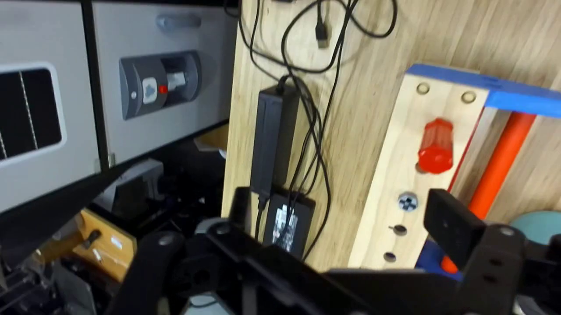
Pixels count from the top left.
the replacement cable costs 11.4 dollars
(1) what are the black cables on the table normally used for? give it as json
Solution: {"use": "carrying power or data between devices"}
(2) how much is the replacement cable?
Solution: the replacement cable costs 11.4 dollars.
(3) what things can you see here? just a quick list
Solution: black cables, black power brick, wooden piece with holes, red peg, orange rod, blue bar, screw head
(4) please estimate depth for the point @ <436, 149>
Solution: 0.234 metres
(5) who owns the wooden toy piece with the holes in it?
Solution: i can't tell who owns it from the photo.
